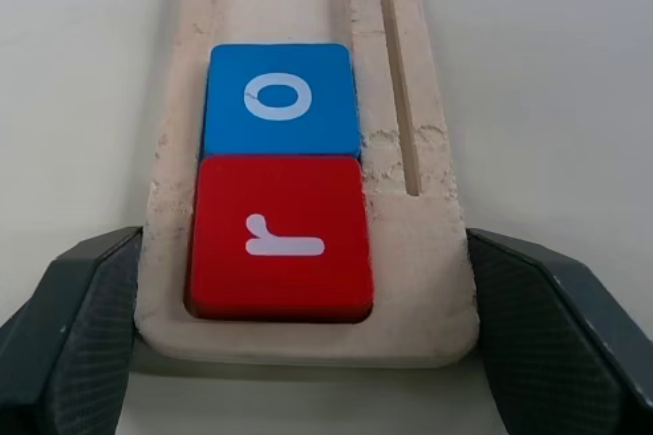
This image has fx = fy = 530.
Q1. Width of the blue block @ column 282, row 100 greater than 4.2 cm? Answer yes or no.
A1. no

Q2. Width of the red block @ column 280, row 235 greater than 7 cm? Answer yes or no.
A2. no

Q3. At what distance from the camera does the blue block @ column 282, row 100 appear, in centimetres? Digits only.
A3. 10.7

Q4. What depth does the camera see the red block @ column 280, row 235 at, in centimetres? Digits only.
A4. 9.1

Q5. Taking depth into account, what's the distance between the blue block @ column 282, row 100 and the wooden tray, in centimetres? Digits only.
A5. 4.4

